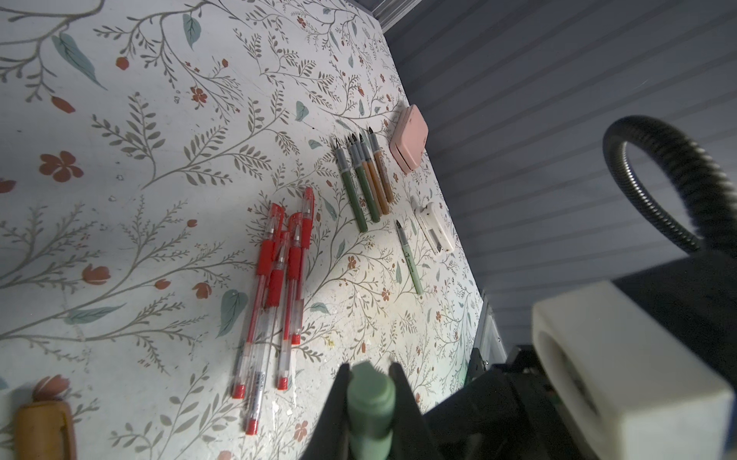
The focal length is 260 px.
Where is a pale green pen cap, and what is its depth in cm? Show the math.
Position in the image: (372, 391)
Edge pixels: (347, 410), (394, 410)
Size in the image = 394 - 347 = 47 px
Physical size ~ 1.3 cm
Distance = focal length * physical size / size in the image = 260 * 1.3 / 47 = 7.2 cm
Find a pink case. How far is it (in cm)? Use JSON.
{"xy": [410, 131], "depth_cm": 49.7}
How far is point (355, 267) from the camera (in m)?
0.322
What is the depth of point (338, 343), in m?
0.271
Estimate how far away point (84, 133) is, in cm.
15.5
